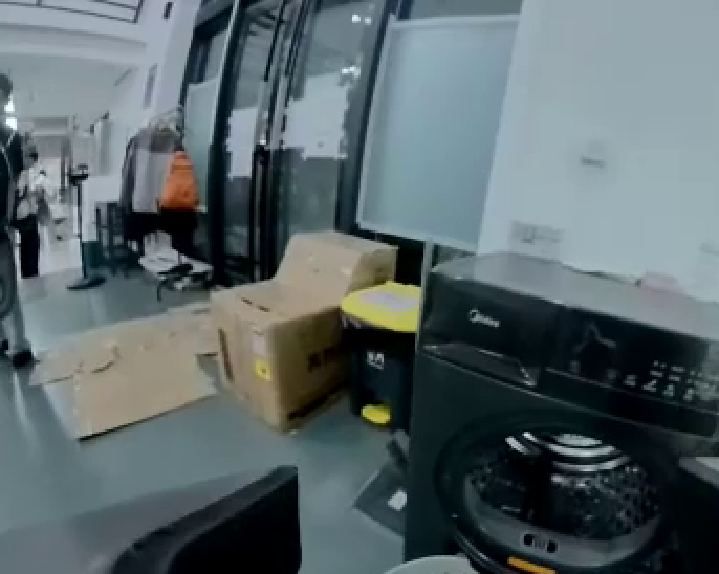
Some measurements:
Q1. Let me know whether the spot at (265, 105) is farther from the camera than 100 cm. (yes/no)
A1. yes

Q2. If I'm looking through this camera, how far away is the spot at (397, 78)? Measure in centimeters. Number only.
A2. 168.2

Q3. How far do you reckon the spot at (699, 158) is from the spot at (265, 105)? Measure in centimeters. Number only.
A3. 261.2

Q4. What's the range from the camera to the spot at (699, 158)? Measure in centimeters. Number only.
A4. 62.5

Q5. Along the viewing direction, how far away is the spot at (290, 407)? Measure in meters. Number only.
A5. 1.284

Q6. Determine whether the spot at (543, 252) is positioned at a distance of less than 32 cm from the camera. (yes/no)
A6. no

